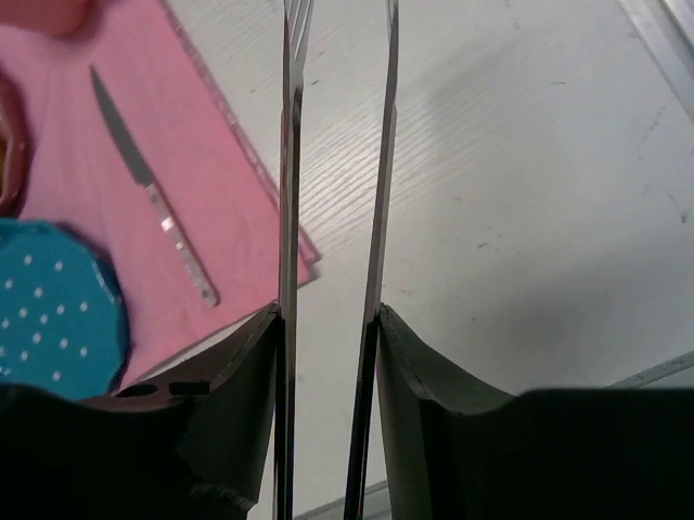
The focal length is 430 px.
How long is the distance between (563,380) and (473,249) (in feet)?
0.371

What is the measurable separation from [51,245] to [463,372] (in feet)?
1.382

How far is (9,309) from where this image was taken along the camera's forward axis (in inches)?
16.12

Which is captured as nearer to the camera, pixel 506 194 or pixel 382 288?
pixel 506 194

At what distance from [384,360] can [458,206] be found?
8.25 inches

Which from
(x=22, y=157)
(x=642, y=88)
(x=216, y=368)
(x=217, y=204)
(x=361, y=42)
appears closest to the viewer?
(x=216, y=368)

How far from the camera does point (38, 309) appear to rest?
1.314 feet

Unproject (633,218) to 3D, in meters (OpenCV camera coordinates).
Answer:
(0.187, -0.032, 0.275)

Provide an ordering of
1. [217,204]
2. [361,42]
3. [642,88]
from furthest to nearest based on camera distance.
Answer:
[217,204] > [361,42] > [642,88]

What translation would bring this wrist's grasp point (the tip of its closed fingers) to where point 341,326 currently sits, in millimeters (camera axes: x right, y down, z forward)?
(1, 31, 186)

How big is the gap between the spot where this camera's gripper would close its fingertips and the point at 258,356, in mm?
45

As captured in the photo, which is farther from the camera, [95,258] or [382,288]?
[95,258]

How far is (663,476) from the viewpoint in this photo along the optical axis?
3.0cm

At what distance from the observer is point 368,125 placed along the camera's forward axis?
309 mm

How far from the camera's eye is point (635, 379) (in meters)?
0.288

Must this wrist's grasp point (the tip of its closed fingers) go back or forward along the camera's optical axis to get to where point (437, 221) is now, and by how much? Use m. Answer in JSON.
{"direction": "forward", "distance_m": 0.157}

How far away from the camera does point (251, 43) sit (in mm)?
322

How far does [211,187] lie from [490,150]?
0.216 m

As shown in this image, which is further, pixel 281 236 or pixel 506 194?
pixel 281 236

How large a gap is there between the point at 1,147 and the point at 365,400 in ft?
1.352

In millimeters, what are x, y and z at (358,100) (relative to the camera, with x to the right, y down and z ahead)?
(8, -121, 308)

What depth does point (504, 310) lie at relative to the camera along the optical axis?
11.93 inches

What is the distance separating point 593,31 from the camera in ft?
0.873

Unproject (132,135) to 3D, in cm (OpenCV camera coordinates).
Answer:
(-18.2, -11.1, 35.7)

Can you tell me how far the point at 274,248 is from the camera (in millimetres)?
336

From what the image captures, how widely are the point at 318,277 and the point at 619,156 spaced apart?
224 millimetres

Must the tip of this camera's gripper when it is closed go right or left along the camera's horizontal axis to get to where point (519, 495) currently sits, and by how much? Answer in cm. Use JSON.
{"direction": "right", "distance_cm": 2.2}
